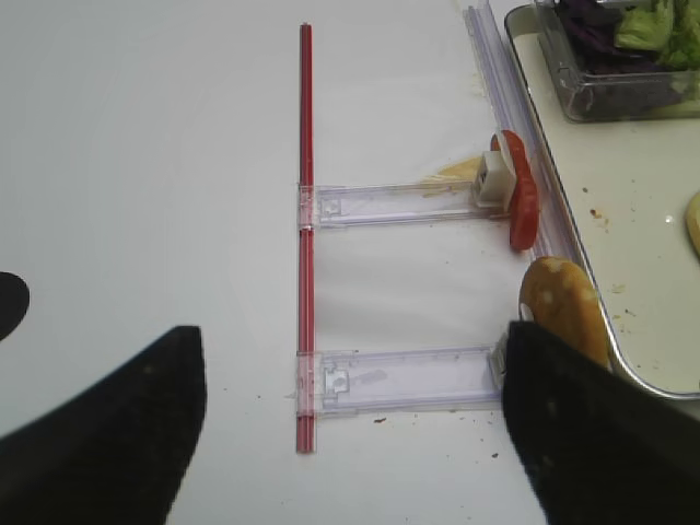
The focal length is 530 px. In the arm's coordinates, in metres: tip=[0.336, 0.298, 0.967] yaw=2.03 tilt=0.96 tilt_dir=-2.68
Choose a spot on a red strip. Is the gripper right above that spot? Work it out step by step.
Red strip: at (304, 421)
Going straight down, the gripper lands at: (350, 502)
Offset right in the image ≈ -0.027 m
Offset up in the image ≈ 0.044 m
Image right, in the arm's axes = (cos(yaw), sin(yaw)) = (cos(2.03), sin(2.03)) = (-0.443, 0.896)
Image up, in the arm's axes = (-sin(yaw), cos(yaw)) = (-0.896, -0.443)
Move = offset right × image right + offset up × image up = -0.027 × (-0.443, 0.896) + 0.044 × (-0.896, -0.443) = (-0.027, -0.044) m
New position = tip + move = (0.336, 0.298) + (-0.027, -0.044) = (0.309, 0.254) m
Length of the move = √((-0.027)² + (-0.044)²) = 0.052 m
Lined up (within 0.02 m)? 0.052 ≥ 0.02, so no
